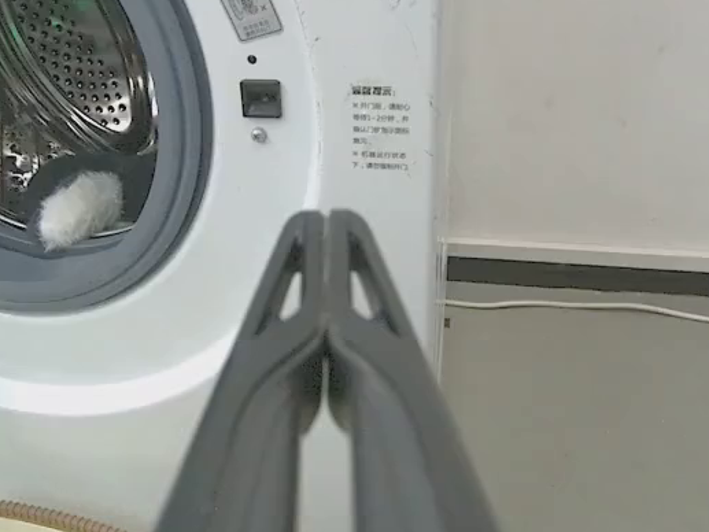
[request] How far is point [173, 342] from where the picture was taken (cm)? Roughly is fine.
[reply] The camera is 47 cm from point [173, 342].
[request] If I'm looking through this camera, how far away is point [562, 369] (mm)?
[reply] Roughly 877 mm from the viewpoint.
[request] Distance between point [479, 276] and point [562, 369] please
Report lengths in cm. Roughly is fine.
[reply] Looks like 20 cm.
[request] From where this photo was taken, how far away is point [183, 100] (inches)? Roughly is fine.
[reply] Looks like 15 in.
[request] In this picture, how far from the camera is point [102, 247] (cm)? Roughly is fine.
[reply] Roughly 52 cm from the viewpoint.
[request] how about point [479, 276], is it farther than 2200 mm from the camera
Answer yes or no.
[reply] No.
